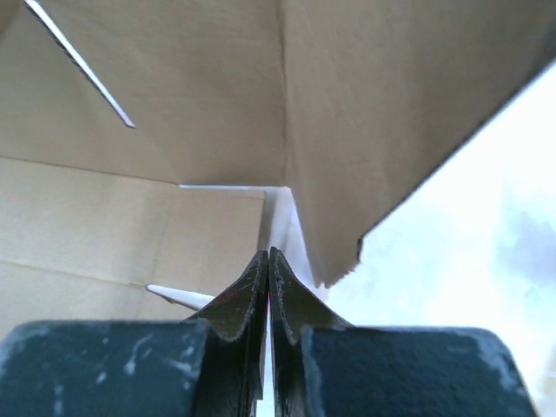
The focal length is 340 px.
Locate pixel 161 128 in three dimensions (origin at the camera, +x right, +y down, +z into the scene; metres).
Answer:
(-0.050, -0.036, 0.146)

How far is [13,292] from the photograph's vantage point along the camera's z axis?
0.609 ft

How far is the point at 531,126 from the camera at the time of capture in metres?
0.199

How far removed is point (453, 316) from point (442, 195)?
0.213 ft

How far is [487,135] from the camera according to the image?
199 mm

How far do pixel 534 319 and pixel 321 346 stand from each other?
193 mm

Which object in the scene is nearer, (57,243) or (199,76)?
(199,76)

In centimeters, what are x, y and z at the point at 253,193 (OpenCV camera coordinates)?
(-1.4, -1.0, 19.6)

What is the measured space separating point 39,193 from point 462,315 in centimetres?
24.7

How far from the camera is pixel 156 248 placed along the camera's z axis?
192 mm

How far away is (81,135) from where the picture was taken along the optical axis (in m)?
0.162

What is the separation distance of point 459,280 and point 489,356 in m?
0.166

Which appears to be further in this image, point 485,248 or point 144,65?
point 485,248

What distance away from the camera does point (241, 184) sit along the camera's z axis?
19.5 centimetres

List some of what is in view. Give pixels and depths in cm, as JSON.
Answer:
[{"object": "back wall", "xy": [174, 87], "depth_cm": 11.9}]

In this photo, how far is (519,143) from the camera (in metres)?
0.197

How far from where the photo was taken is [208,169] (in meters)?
0.180
